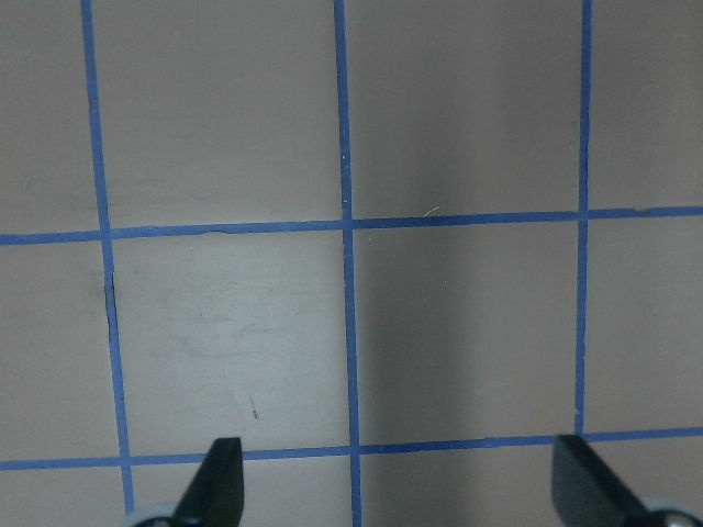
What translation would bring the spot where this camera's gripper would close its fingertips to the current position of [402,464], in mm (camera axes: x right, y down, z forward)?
(38, 159, 384)

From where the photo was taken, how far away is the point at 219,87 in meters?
0.496

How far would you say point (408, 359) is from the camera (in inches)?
20.93

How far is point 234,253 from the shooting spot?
514mm

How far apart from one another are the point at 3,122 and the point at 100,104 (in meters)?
0.096

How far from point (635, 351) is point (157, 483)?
526mm

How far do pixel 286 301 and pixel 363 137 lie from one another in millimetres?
183

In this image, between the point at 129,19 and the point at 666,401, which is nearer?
the point at 129,19

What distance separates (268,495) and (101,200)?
352 millimetres

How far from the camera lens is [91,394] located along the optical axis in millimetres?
525

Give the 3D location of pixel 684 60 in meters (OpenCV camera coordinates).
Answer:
(0.329, -0.202, 0.506)

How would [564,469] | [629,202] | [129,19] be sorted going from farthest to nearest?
[629,202]
[129,19]
[564,469]

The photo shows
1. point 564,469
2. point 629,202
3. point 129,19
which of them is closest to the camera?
point 564,469

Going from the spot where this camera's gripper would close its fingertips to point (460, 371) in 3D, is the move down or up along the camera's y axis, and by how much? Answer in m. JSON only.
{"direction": "down", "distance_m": 0.056}

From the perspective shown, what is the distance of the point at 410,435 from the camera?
0.541m

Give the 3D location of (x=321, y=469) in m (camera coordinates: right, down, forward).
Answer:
(-0.037, 0.221, 0.542)

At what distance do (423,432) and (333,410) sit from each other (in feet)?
0.325

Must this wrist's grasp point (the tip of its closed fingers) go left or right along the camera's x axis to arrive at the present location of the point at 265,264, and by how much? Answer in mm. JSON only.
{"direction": "left", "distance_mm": 104}

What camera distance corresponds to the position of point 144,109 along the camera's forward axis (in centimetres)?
49.6

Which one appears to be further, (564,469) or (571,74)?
(571,74)

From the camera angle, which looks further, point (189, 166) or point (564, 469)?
point (189, 166)

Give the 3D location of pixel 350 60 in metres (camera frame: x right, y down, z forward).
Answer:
(-0.005, -0.197, 0.497)

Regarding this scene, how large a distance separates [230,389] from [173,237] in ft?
0.547

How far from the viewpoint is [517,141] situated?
0.510 m

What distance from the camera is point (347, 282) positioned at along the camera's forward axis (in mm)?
521

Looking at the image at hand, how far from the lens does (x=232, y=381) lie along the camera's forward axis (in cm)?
52.9

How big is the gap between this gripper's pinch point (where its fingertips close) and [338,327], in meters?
0.367
